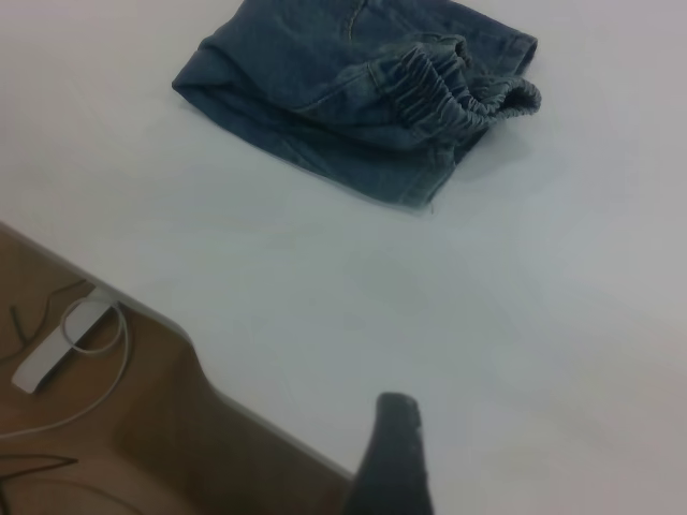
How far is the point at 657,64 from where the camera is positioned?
0.580m

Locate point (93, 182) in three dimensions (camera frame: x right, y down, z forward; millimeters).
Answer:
(-194, -64, 522)

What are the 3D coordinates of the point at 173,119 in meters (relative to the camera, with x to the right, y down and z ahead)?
(-0.140, -0.122, 0.557)

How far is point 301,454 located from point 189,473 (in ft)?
2.904

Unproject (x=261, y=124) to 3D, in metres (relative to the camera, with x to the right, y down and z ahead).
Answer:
(-0.063, -0.113, 0.534)

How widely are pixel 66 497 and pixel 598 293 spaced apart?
1086 millimetres

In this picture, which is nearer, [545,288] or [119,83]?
[545,288]

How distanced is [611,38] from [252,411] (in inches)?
18.33

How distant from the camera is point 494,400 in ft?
1.363

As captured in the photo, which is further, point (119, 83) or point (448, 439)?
point (119, 83)

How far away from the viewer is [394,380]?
425 millimetres

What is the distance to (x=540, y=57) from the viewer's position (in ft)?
1.934

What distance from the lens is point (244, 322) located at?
452mm

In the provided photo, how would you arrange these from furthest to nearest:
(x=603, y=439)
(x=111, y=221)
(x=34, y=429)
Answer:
1. (x=34, y=429)
2. (x=111, y=221)
3. (x=603, y=439)

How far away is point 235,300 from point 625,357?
26.3 cm

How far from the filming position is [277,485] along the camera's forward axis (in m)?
1.199

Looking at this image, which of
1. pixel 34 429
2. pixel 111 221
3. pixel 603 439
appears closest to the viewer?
pixel 603 439

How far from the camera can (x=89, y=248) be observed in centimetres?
49.0

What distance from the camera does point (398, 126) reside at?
0.473 m

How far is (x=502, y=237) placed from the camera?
0.481 m

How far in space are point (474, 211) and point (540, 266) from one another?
64 mm

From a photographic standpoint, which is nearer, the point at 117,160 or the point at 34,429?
the point at 117,160

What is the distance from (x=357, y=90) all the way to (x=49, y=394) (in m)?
1.093
